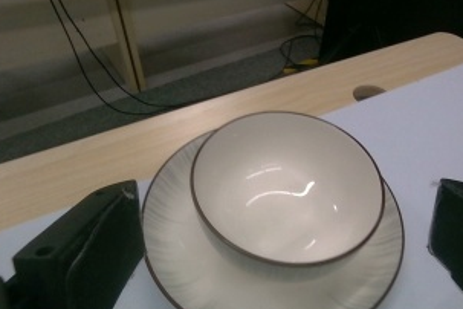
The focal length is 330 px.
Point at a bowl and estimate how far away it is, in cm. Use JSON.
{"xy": [294, 211], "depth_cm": 25.0}
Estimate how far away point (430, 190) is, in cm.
28.8
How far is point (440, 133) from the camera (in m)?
0.336
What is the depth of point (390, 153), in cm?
31.4
